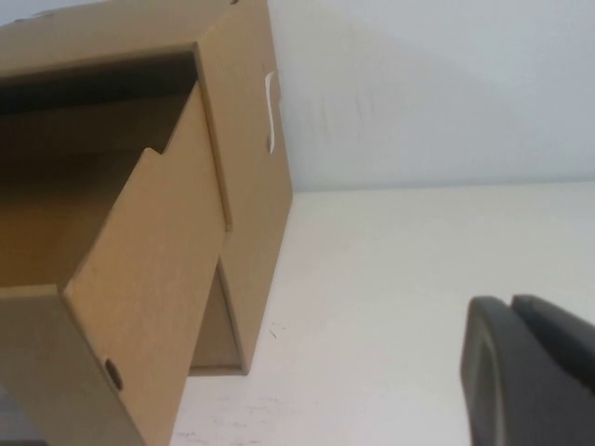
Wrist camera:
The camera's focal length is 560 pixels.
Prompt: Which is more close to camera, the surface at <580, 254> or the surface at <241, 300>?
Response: the surface at <241, 300>

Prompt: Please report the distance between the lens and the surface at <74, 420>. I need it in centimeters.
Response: 26.9 cm

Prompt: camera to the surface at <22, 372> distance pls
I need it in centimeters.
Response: 24.8 cm

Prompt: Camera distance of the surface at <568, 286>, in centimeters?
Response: 54.0 cm

